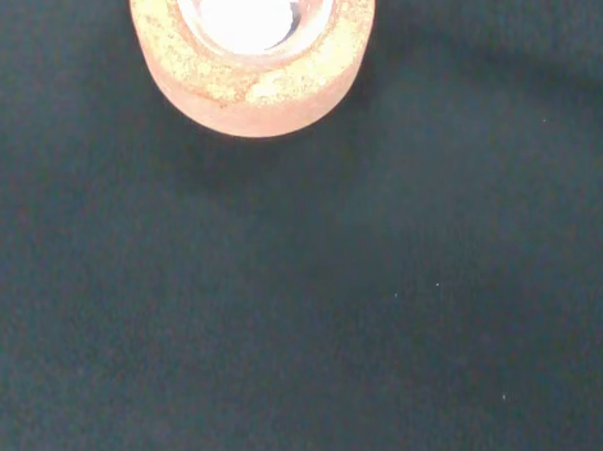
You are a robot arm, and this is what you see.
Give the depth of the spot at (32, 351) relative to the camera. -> approx. 24.8 cm
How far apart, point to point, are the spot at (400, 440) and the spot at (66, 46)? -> approx. 17.3 cm
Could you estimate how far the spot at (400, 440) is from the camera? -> approx. 25.1 cm
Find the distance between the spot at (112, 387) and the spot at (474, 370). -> approx. 11.5 cm
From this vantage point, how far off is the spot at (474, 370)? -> approx. 25.8 cm
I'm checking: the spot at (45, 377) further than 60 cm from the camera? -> no
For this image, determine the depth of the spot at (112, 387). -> approx. 24.8 cm
